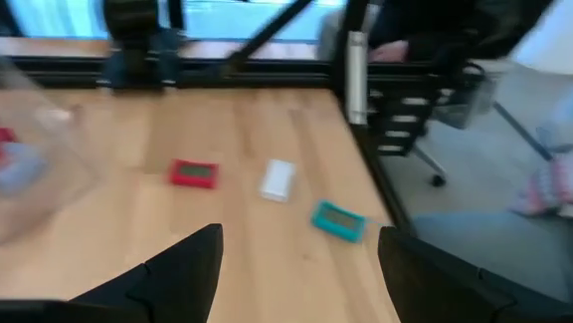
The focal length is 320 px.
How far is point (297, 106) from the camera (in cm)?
58.1
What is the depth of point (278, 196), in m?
0.429
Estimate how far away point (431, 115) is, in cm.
68.9
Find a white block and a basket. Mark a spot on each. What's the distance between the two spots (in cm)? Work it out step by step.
White block: at (281, 169), depth ≈ 45.3 cm
Basket: at (22, 169), depth ≈ 40.3 cm
Gap across the image ≈ 32.9 cm
Depth gap = 45.3 - 40.3 = 5.0 cm
Total distance = sqrt(gap across the image^2 + depth gap^2) = sqrt(32.9^2 + 5.0^2) = 33.3 cm
